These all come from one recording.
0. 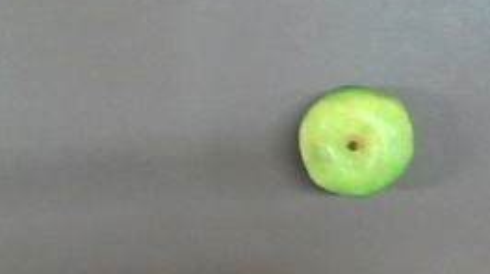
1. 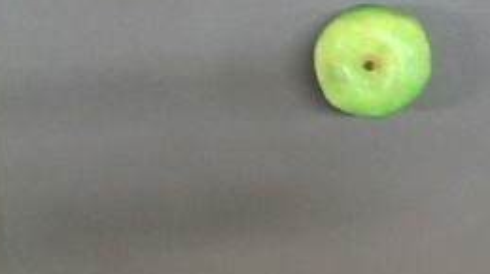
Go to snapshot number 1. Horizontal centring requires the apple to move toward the left.
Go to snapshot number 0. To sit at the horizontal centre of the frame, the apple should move left.
